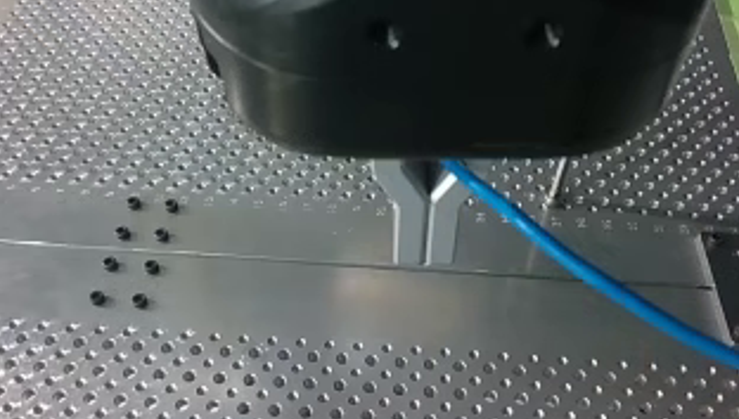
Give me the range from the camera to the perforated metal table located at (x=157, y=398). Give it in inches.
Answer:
18.5 in from the camera.
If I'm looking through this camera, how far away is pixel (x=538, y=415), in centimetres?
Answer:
It's roughly 47.0 cm from the lens.
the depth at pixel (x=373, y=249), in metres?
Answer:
That's 0.552 m.
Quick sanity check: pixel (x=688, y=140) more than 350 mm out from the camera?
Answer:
yep
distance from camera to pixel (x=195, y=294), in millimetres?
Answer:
I'd estimate 522 mm.
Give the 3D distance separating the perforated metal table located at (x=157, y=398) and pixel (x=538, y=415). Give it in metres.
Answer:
Close to 0.248 m.
